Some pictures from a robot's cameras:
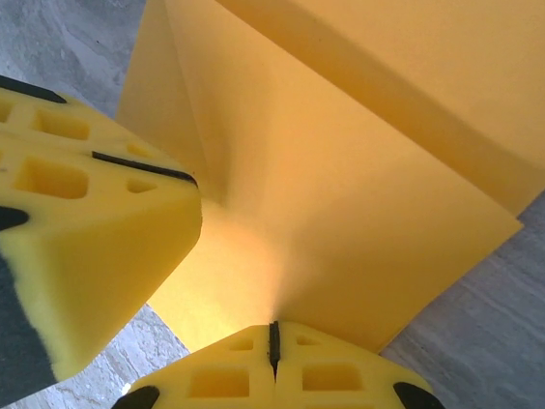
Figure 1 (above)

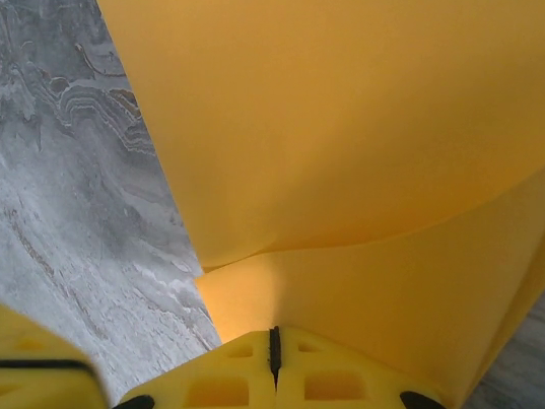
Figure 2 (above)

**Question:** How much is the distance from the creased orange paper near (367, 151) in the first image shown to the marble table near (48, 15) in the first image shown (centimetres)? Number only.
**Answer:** 11.3

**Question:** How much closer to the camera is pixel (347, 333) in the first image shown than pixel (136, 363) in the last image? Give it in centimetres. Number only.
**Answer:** 7.7

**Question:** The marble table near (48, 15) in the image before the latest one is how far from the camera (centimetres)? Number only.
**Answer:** 11.8

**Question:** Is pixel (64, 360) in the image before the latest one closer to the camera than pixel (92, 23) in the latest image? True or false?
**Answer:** True

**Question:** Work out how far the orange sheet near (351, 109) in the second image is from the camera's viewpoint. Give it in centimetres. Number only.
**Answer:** 6.9

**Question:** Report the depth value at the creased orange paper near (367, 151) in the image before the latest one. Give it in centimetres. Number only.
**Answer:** 7.0

